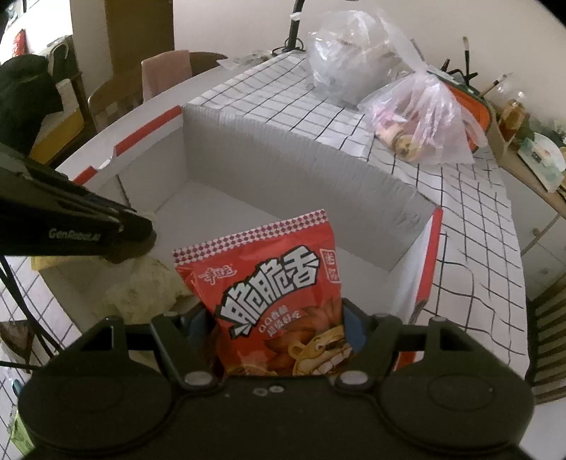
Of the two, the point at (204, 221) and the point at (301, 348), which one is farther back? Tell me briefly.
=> Farther: the point at (204, 221)
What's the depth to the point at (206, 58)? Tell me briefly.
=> It's about 634 mm away.
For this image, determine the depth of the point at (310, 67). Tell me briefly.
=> Maybe 501 mm.
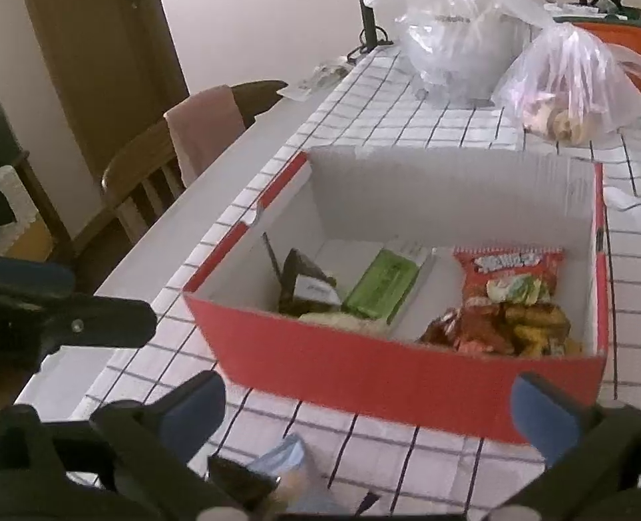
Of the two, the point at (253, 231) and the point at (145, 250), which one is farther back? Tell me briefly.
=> Farther: the point at (145, 250)
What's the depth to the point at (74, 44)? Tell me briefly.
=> It's about 2043 mm away.
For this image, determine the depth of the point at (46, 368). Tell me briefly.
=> Maybe 479 mm.
